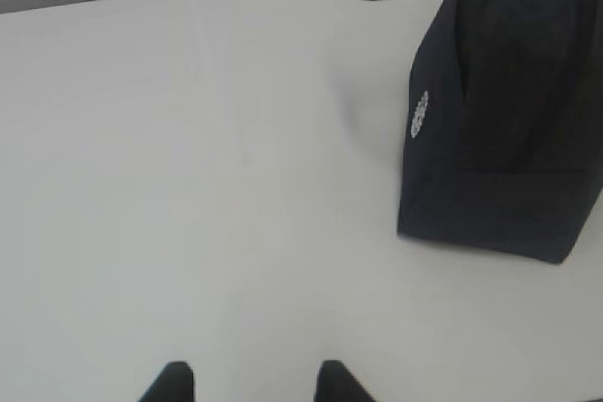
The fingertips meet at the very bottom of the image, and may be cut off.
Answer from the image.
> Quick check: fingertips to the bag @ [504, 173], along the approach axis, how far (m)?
0.23 m
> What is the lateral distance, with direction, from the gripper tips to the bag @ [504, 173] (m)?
right: 0.15 m
